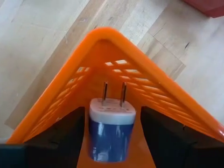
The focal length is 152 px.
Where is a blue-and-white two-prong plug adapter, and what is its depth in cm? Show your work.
Position in the image: (112, 127)
Edge pixels: (88, 121), (134, 122)
Apparent span = √((134 - 88)² + (122 - 121)²) = 46 px
True span ≈ 2.5 cm
Depth = focal length · true span / apparent span = 152 · 2.5 / 46 = 8.3 cm
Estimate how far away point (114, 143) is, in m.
0.079
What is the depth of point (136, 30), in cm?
11.0
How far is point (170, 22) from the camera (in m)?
0.111
